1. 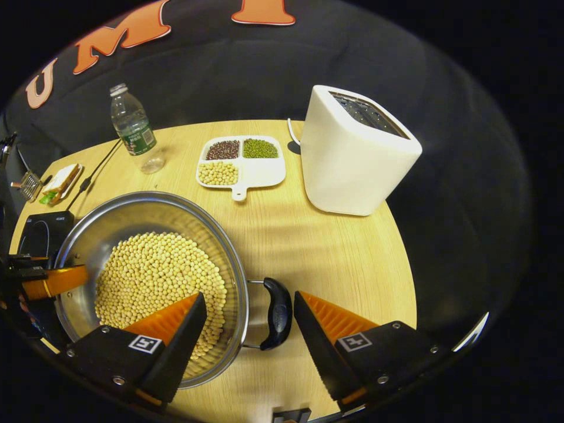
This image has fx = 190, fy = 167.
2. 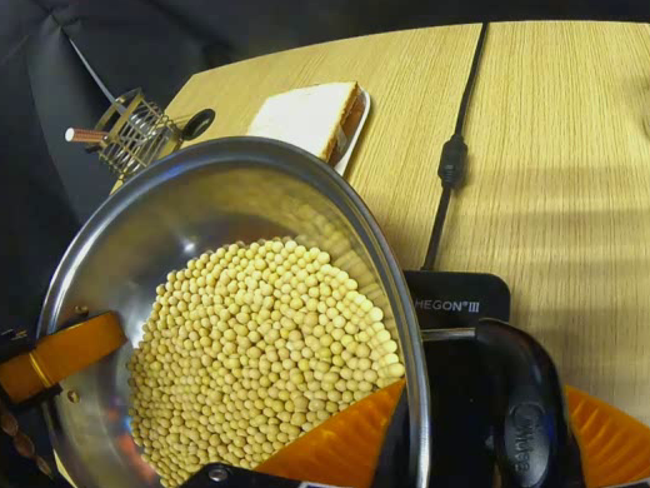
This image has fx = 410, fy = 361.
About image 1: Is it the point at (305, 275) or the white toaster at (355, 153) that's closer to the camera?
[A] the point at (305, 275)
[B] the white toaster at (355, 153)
B
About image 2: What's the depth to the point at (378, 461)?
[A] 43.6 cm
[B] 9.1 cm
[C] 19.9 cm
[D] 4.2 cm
B
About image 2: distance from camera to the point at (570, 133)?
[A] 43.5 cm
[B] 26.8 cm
B
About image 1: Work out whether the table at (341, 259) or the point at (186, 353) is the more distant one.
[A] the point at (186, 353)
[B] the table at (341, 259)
B
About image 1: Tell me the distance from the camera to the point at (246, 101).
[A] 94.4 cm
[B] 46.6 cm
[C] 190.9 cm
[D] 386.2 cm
B
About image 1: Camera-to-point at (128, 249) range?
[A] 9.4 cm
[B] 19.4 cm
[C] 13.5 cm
B
